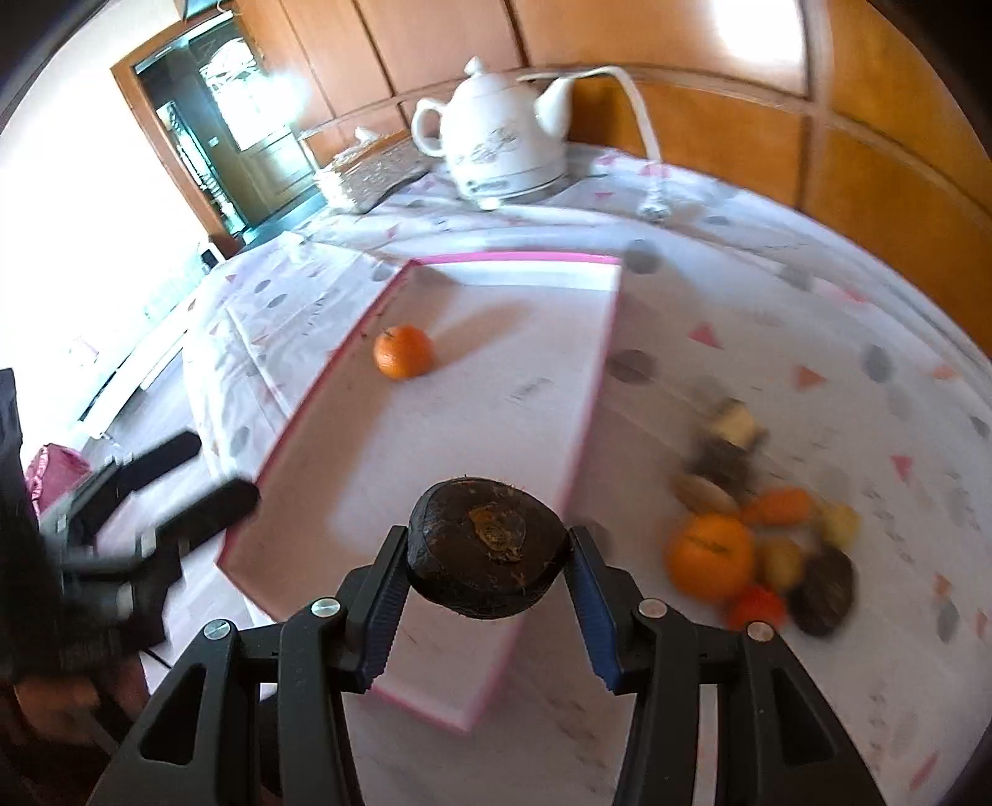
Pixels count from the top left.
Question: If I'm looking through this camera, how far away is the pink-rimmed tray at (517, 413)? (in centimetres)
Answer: The depth is 22.9 cm.

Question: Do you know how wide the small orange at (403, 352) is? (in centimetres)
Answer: Around 4.2 cm across.

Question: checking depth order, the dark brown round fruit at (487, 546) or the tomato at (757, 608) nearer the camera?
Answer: The dark brown round fruit is nearer the lens.

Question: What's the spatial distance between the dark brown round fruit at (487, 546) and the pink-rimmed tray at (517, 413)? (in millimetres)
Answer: Close to 139 mm.

